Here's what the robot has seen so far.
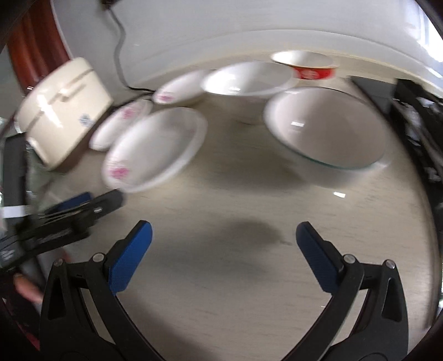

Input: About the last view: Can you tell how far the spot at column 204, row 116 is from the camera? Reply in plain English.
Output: Its depth is about 24 cm.
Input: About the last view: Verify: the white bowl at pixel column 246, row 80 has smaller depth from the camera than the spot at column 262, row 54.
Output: Yes.
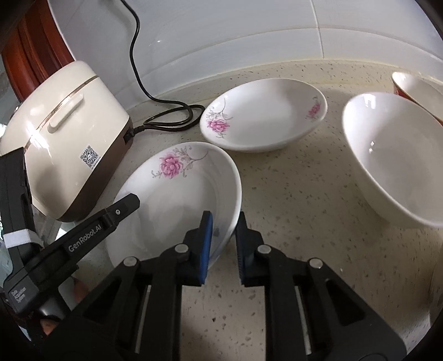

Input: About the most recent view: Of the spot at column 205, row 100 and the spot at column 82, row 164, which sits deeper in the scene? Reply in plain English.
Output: The spot at column 205, row 100, by depth.
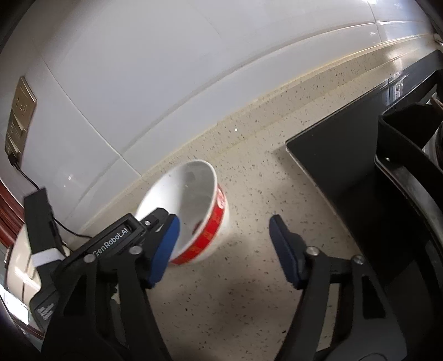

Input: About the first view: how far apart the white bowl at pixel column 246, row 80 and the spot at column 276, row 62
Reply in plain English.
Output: It's about 6 cm.
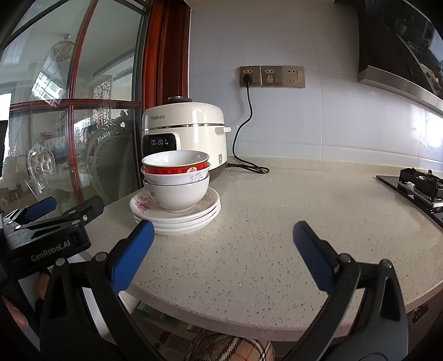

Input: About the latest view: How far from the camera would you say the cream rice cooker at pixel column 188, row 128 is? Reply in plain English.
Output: Roughly 37 cm from the viewpoint.
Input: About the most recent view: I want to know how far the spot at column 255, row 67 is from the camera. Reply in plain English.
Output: The spot at column 255, row 67 sits about 54 cm away.
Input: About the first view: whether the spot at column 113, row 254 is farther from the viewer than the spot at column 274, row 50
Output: No.
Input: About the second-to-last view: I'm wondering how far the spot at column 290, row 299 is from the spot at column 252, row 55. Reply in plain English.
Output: Around 27 cm.
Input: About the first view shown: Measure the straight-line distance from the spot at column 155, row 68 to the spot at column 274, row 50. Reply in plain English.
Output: They're about 29 cm apart.
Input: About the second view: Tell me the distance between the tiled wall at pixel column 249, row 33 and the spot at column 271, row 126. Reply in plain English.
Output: My estimate is 16 cm.
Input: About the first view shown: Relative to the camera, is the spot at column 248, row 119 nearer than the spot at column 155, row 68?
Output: Yes.
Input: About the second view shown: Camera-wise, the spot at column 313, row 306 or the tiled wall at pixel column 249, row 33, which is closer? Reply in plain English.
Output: Should be the spot at column 313, row 306.
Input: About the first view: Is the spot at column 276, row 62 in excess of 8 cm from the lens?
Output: Yes.
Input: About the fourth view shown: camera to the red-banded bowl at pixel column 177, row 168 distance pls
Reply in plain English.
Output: 21 cm from the camera.
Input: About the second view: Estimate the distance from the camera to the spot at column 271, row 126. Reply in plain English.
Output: 19 cm or so.
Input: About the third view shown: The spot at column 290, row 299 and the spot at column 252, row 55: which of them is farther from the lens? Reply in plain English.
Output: That would be the spot at column 252, row 55.
